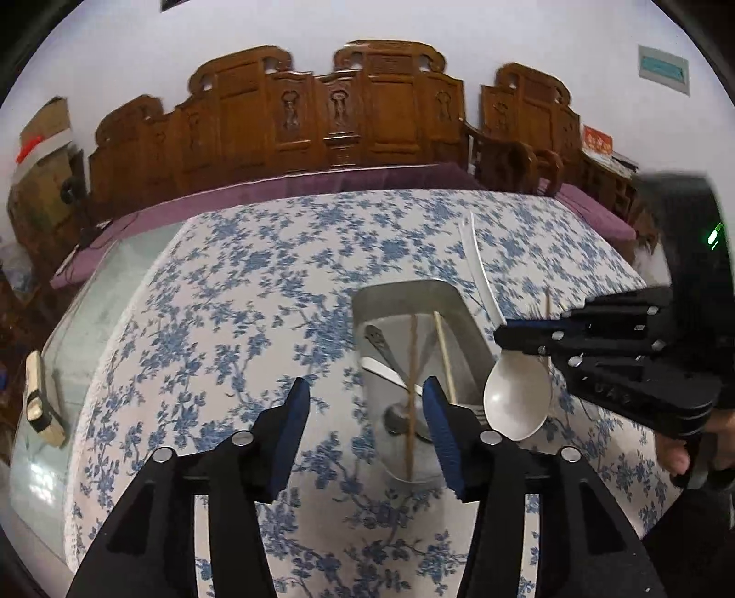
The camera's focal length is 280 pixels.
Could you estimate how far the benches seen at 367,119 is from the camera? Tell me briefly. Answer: The camera is 1.050 meters from the benches seen at 367,119.
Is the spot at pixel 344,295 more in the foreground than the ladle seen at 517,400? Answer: Nope.
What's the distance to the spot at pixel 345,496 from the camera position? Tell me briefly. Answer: Close to 0.204 meters.
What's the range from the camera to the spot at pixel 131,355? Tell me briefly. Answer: Approximately 0.300 meters.
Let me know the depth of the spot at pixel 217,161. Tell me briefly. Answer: Close to 1.052 meters.
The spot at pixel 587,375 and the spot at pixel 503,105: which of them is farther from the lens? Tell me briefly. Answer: The more distant is the spot at pixel 503,105.
